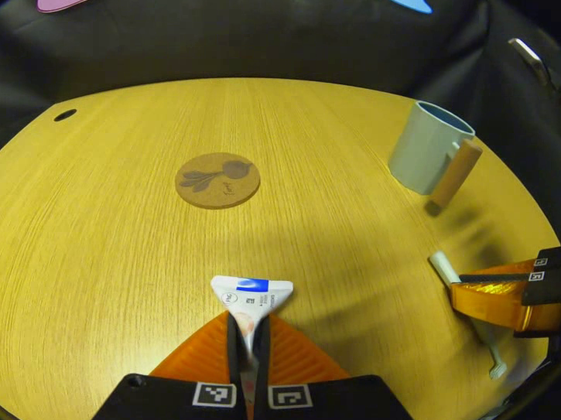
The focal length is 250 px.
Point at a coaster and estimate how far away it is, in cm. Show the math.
Position in the image: (217, 179)
Edges: (175, 185), (259, 176)
Apparent size = sqrt((259 - 175)^2 + (185 - 176)^2) = 84 px
True size ≈ 8.6 cm
Depth = focal length * true size / apparent size = 250 * 8.6 / 84 = 25.6 cm
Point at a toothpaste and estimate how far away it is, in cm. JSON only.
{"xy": [250, 302], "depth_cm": 13.8}
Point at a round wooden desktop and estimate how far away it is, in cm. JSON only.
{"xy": [83, 260], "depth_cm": 17.6}
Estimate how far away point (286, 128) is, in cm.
33.4
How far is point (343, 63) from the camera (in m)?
0.460
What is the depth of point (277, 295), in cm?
14.2
